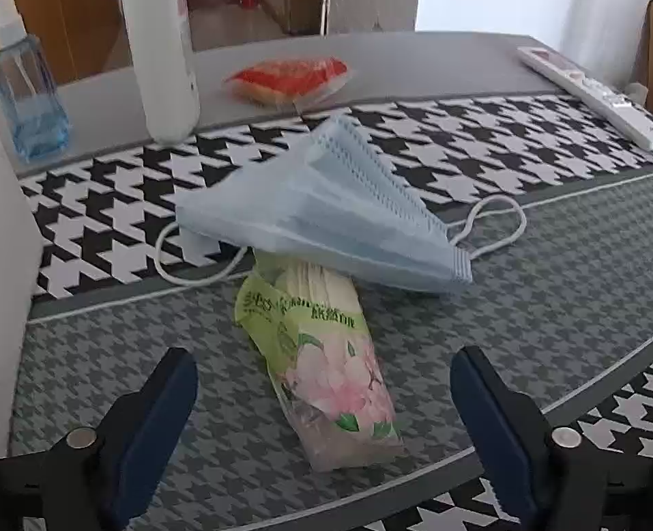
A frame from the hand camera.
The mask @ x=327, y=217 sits 12.8 cm from the camera.
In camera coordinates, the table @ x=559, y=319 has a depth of 17.0 cm.
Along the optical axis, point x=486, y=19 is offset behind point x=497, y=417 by 110.9 cm.
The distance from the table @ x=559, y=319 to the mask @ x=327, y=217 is 12.1 cm.
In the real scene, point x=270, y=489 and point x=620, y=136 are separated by 37.7 cm, point to point.
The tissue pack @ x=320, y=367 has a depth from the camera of 11.5 cm.
